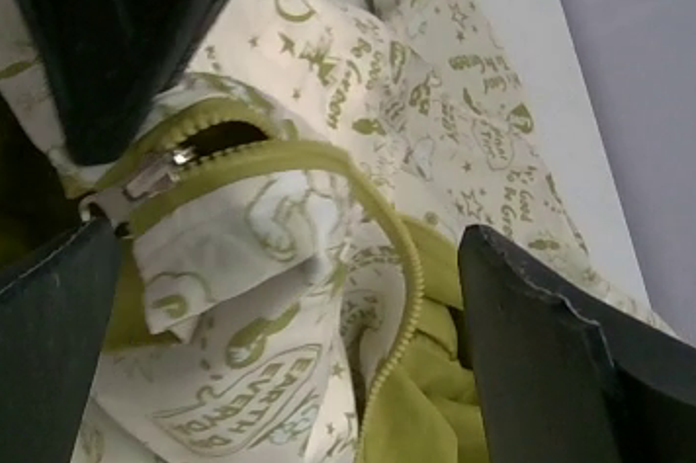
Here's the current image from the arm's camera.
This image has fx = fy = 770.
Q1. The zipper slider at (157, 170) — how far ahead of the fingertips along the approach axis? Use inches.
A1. 1.6 in

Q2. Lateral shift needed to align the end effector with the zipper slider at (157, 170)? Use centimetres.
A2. 3.6 cm left

